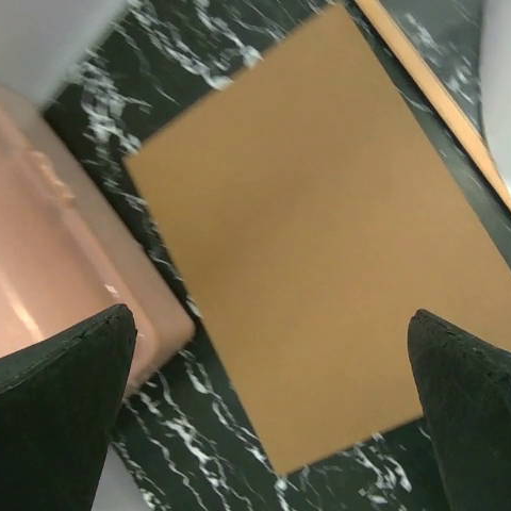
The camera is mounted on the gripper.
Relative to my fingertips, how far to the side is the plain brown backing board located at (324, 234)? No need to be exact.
Right 51 millimetres.
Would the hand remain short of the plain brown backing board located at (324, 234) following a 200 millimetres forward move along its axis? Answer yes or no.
Yes.
